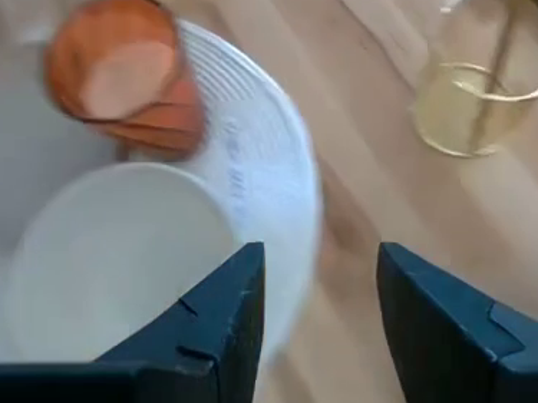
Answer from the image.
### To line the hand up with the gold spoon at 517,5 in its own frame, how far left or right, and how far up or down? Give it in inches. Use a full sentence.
To line the gripper up with the gold spoon at 517,5 in its own frame, it should move 7.2 in right and 2.6 in up.

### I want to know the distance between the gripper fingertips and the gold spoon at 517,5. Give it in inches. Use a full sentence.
The Euclidean distance from the gripper fingertips to the gold spoon at 517,5 is 15.0 in.

